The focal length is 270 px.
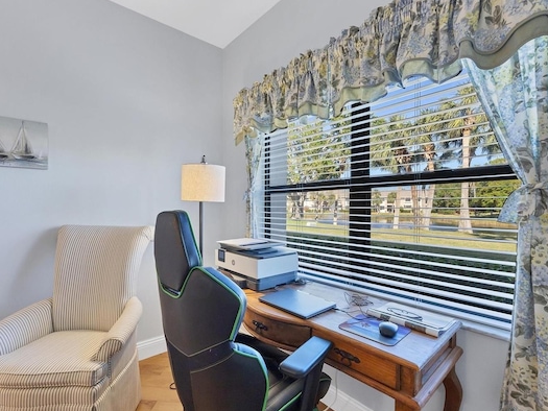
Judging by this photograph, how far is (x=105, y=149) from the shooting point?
2.05 metres

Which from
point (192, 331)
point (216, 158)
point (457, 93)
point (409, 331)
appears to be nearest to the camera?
point (192, 331)

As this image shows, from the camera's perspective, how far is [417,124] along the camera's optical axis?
1447 millimetres

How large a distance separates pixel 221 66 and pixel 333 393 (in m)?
2.92

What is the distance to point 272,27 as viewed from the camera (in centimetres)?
217

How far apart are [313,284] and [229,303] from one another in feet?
3.41

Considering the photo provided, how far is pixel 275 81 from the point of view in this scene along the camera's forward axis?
1971 mm

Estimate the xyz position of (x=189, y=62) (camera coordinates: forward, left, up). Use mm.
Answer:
(2483, 782, 1319)

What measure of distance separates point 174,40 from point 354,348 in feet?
8.87

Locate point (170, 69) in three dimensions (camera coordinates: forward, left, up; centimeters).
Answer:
(237, 92, 120)

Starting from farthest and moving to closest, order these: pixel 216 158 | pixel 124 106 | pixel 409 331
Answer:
pixel 216 158 → pixel 124 106 → pixel 409 331

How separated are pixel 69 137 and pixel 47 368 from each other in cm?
150

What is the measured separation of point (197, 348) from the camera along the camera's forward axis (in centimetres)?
84

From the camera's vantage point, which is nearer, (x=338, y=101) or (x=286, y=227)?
(x=338, y=101)

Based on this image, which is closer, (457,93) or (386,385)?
(386,385)

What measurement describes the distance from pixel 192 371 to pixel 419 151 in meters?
1.43

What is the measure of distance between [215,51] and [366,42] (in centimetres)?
178

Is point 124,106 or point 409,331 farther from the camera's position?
point 124,106

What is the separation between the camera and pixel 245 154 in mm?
2388

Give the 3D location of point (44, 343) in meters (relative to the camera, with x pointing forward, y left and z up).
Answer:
(1.45, 1.29, -0.78)

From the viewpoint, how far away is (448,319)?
1160mm

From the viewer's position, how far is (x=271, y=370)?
1202 millimetres

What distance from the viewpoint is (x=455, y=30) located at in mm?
1076
